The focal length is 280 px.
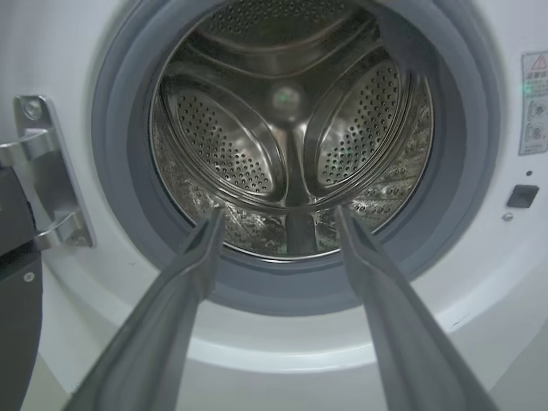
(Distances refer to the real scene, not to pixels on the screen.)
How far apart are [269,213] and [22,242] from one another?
0.511 metres

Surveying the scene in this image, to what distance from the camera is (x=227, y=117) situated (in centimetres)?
60.2

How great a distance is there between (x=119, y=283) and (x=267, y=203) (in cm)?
42.5

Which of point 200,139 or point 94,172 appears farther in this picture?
point 200,139

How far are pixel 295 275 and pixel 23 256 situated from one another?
26.7cm

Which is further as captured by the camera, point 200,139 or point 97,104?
point 200,139

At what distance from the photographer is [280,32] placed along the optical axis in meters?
0.507

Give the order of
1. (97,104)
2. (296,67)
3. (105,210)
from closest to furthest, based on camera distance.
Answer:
1. (97,104)
2. (105,210)
3. (296,67)

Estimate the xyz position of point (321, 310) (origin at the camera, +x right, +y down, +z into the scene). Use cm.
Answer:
(5.4, 12.0, 32.0)

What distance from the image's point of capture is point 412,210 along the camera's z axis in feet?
1.011

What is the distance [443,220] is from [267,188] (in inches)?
18.23

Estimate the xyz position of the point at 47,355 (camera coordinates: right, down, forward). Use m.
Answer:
(-0.281, 0.187, 0.353)

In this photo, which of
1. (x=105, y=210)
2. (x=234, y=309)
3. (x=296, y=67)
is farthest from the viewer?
(x=296, y=67)

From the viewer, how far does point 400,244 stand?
303mm

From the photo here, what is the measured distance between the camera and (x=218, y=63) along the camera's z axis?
0.539 metres

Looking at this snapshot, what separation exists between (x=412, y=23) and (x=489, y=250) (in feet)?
0.754

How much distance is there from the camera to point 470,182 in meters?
0.231

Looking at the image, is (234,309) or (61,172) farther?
(234,309)

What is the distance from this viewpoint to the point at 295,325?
338mm

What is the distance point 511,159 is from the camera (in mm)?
222

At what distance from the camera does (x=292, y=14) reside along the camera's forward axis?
491mm

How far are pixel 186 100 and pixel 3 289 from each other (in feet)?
1.576

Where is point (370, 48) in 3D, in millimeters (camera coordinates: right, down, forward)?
(184, -300, 518)
